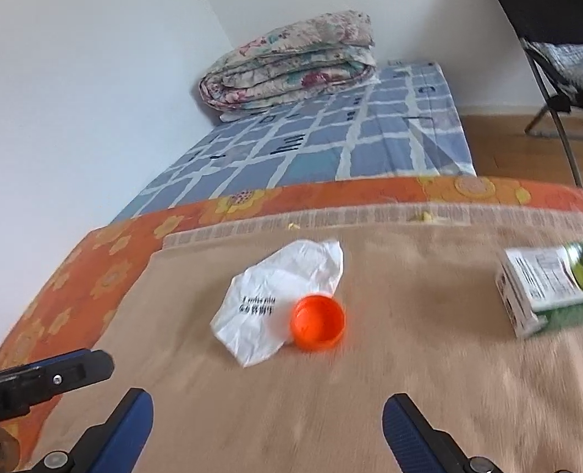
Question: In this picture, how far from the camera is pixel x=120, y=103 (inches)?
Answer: 41.1 inches

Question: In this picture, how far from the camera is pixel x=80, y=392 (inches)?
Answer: 13.2 inches

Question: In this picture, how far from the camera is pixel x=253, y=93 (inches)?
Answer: 52.3 inches

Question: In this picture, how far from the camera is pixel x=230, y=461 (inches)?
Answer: 8.7 inches

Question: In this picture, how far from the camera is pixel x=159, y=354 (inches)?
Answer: 13.6 inches

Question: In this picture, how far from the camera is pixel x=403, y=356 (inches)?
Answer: 10.0 inches

